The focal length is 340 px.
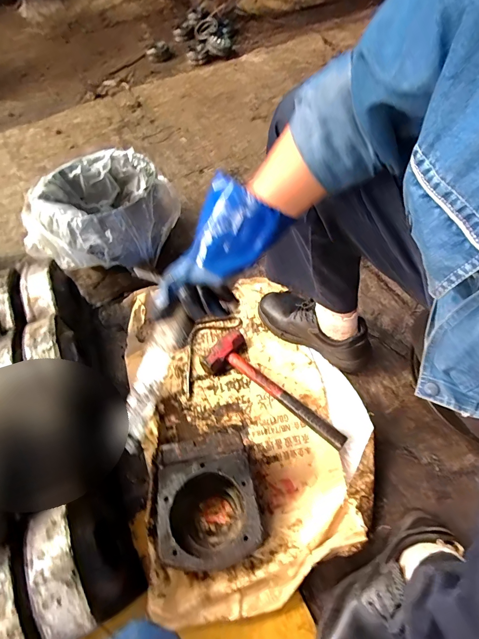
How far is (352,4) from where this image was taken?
1497mm

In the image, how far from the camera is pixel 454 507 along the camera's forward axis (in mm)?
587

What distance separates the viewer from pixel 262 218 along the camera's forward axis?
396 millimetres

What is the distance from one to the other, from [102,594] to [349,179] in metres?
0.583

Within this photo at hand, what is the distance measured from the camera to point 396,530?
1.893ft

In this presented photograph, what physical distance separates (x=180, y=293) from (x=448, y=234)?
29.7cm

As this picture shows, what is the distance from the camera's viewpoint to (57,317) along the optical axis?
2.152ft

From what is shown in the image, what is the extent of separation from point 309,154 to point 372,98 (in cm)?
7.9

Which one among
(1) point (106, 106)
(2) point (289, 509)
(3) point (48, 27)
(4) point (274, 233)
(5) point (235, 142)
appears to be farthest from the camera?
(3) point (48, 27)

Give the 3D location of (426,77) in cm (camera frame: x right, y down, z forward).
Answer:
(13.2, -17.1, 23.8)

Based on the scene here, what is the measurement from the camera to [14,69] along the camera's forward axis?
150.0 cm

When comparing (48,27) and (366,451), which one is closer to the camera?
(366,451)

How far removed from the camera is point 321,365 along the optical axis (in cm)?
73.5

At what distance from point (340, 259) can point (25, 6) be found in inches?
82.16

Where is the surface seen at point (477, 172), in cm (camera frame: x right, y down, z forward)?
(13.9, -8.6, 19.6)

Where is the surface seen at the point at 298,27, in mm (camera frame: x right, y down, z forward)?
(251, -1241, 1429)

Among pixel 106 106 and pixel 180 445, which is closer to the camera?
pixel 180 445

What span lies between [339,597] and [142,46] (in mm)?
1935

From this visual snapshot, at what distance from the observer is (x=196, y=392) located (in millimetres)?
718

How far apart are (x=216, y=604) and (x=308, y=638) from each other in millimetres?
148

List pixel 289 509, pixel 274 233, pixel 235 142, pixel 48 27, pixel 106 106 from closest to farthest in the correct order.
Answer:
pixel 274 233 → pixel 289 509 → pixel 235 142 → pixel 106 106 → pixel 48 27

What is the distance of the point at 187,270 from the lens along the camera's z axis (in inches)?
16.81

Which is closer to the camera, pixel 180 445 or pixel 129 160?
pixel 180 445
